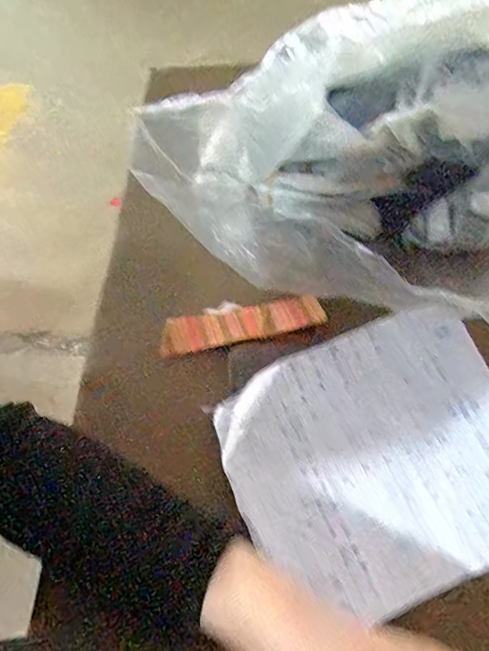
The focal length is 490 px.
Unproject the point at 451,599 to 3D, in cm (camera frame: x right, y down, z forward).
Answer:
(13.0, 17.3, 31.0)

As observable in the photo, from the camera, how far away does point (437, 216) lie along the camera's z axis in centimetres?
41.7

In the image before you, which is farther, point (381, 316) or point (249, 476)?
point (381, 316)

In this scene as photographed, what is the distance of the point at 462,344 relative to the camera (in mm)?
354

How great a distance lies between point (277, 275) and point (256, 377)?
3.99 inches

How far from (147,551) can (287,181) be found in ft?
1.05

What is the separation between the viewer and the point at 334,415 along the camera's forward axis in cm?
34.9

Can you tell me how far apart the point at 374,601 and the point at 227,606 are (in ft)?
0.32

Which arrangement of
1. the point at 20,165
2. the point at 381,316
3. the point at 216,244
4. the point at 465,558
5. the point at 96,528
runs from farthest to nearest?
the point at 20,165 > the point at 216,244 > the point at 381,316 > the point at 96,528 > the point at 465,558

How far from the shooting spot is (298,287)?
0.42m

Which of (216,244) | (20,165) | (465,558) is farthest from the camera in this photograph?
(20,165)

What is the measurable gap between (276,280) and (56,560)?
26.3 cm

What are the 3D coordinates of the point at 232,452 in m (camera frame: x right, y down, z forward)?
(-0.008, 0.087, 0.335)

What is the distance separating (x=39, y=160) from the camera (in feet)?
5.54

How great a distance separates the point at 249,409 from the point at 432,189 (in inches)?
9.36

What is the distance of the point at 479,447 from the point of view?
1.084 ft

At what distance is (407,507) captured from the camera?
31.5 cm

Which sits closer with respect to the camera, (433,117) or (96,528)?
(96,528)

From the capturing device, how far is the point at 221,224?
408mm

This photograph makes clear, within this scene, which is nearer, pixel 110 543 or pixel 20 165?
pixel 110 543

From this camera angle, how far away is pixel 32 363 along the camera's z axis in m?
1.32

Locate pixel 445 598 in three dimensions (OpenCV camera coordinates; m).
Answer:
(0.127, 0.173, 0.311)

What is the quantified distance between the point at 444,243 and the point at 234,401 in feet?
0.75
